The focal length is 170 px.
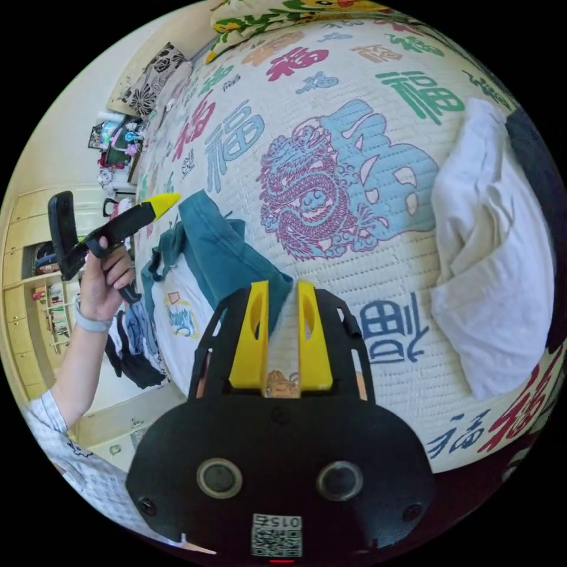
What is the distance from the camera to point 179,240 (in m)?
0.246

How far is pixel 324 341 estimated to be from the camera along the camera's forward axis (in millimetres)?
76

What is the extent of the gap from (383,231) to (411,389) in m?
0.157

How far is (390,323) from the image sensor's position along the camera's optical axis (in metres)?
0.128

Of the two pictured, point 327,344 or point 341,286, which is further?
point 341,286

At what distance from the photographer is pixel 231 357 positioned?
2.70 inches

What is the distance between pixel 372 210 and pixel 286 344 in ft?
0.538

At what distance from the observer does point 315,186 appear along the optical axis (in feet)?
0.470

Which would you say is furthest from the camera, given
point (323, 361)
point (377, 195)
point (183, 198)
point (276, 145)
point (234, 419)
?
point (183, 198)

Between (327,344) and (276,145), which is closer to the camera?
(327,344)

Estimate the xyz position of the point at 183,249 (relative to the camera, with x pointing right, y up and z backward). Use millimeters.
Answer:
(-184, 70, -268)

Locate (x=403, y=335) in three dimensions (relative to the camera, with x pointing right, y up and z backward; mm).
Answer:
(106, -43, -123)

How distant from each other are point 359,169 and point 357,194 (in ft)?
0.082

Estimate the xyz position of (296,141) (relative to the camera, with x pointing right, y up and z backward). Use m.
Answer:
(0.014, 0.163, -0.143)

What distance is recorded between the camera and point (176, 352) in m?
0.418

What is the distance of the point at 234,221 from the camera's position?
0.195 metres

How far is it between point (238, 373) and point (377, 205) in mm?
155

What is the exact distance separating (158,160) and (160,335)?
641mm

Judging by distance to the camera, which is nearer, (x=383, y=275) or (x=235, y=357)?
(x=235, y=357)

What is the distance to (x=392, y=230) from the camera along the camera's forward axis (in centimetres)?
11.6

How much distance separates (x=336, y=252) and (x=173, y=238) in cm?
27.3

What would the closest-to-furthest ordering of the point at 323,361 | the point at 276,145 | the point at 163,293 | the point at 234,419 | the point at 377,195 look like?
the point at 234,419 → the point at 323,361 → the point at 377,195 → the point at 276,145 → the point at 163,293

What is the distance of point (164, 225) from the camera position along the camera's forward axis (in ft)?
1.127
